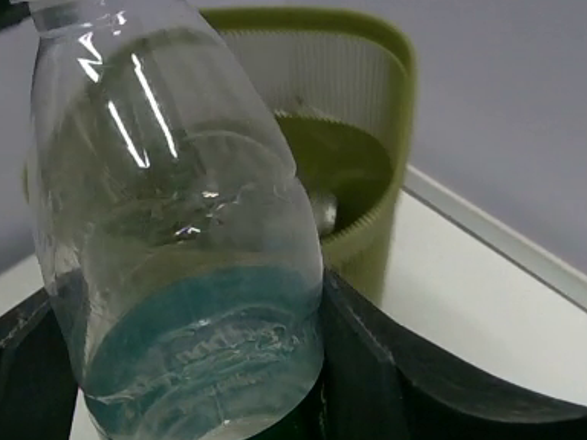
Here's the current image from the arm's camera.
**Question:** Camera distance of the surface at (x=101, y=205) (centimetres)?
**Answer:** 9.6 cm

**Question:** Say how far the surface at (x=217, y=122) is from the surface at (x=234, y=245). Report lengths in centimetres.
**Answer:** 2.1 cm

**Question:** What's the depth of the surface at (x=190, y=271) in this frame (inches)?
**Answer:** 3.9 in

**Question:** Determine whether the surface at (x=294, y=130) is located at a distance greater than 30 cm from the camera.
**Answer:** yes

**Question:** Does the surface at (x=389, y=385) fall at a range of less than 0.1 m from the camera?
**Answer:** yes

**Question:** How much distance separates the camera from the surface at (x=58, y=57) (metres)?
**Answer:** 0.096 m

